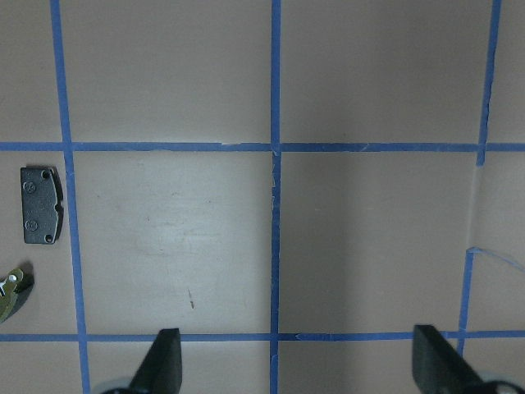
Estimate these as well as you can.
1. do i go right to grab the brake shoe at x=12, y=287?
no
2. Along the approach direction, how far is the brake shoe at x=12, y=287 past the fingertips? Measure in cm. A rough figure will do.
The brake shoe at x=12, y=287 is 27 cm ahead.
